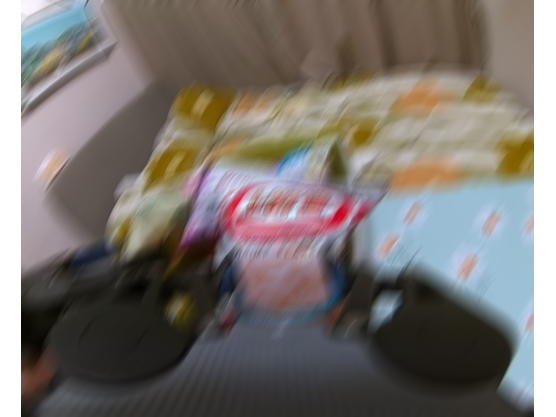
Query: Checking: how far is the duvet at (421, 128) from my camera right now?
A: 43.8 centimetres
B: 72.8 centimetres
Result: B: 72.8 centimetres
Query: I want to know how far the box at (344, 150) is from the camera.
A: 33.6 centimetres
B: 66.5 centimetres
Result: A: 33.6 centimetres
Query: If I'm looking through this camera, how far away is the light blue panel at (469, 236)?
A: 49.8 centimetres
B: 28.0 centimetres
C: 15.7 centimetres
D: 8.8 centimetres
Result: B: 28.0 centimetres
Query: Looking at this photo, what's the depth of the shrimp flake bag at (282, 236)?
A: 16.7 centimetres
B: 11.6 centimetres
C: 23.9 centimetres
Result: B: 11.6 centimetres
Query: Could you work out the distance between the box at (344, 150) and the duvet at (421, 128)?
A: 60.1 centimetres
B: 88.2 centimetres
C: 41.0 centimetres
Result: A: 60.1 centimetres
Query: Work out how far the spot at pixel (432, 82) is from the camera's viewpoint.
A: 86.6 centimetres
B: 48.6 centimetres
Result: A: 86.6 centimetres
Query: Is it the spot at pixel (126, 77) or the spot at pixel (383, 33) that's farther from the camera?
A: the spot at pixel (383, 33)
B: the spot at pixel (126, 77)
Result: B: the spot at pixel (126, 77)
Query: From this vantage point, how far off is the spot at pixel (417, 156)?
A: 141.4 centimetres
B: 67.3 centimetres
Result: B: 67.3 centimetres
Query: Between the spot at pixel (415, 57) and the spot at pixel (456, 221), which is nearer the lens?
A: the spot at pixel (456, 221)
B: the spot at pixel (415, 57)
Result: A: the spot at pixel (456, 221)
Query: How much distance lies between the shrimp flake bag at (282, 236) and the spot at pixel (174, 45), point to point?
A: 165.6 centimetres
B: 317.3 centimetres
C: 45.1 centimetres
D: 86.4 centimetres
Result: A: 165.6 centimetres
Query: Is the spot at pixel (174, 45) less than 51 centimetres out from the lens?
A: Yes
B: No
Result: B: No
